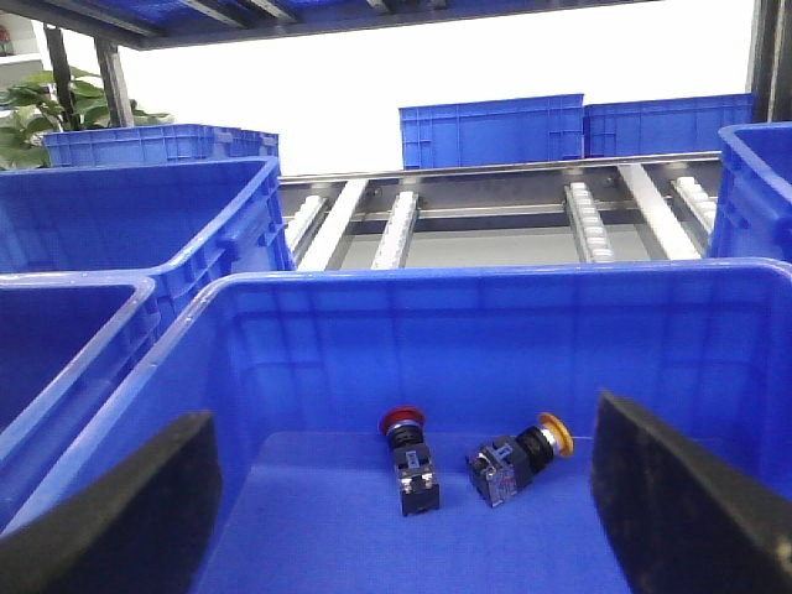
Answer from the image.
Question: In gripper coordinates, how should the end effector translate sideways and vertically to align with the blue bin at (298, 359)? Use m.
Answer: 0.084 left, 0.169 down

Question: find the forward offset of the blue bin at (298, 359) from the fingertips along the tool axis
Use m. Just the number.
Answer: 0.358

